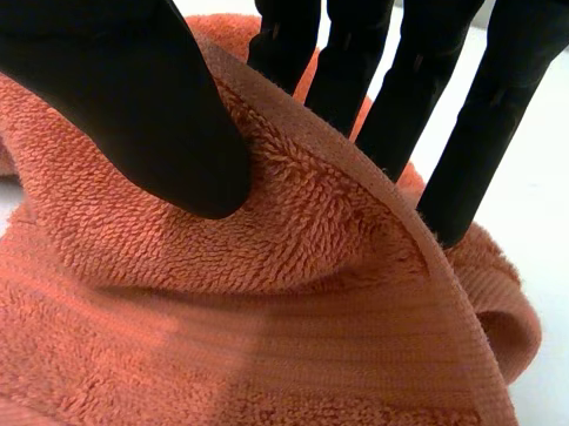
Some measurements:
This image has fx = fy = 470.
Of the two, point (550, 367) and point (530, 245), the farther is point (530, 245).
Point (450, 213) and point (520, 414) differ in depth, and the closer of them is point (450, 213).
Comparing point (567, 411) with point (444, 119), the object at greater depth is point (444, 119).
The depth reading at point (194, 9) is 458 mm.
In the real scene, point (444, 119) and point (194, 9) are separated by 271 mm, point to point.
